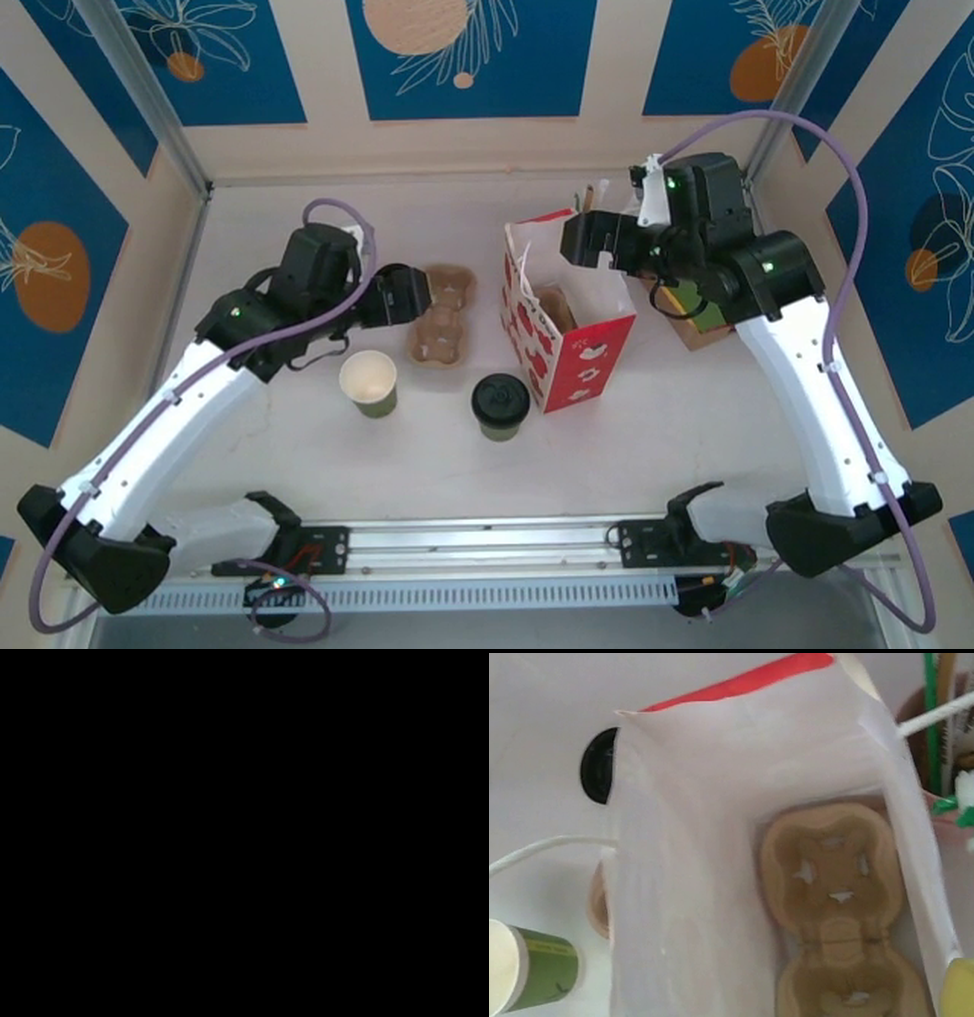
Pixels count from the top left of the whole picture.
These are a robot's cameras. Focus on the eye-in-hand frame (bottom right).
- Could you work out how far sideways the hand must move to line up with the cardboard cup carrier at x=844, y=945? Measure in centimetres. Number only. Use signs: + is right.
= 11.4
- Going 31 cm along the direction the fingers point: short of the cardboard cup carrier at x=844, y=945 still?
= No.
